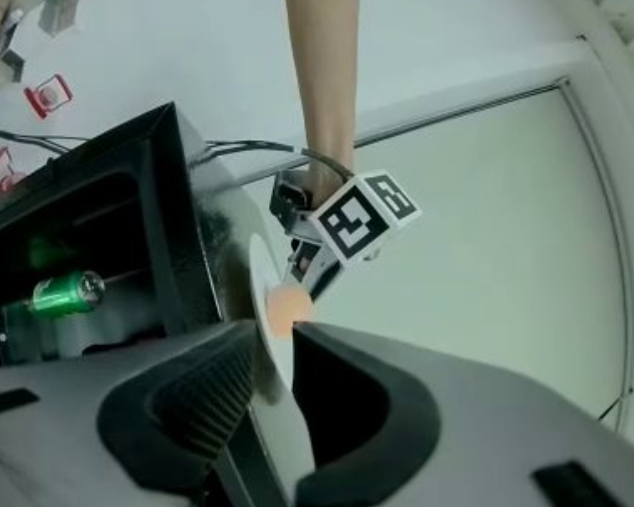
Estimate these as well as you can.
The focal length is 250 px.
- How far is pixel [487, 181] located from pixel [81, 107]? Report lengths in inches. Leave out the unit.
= 60.8
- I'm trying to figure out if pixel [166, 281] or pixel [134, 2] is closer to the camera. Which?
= pixel [166, 281]
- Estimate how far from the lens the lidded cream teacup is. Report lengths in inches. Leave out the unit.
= not in this picture
